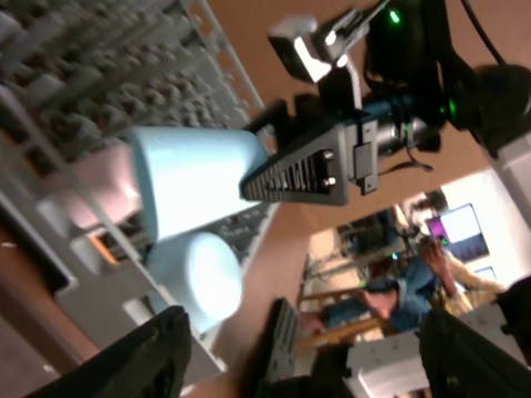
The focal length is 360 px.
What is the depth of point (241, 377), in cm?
51.3
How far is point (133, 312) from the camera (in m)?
0.32
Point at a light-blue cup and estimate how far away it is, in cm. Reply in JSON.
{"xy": [195, 161], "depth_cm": 21.5}
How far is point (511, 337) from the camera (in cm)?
37.4
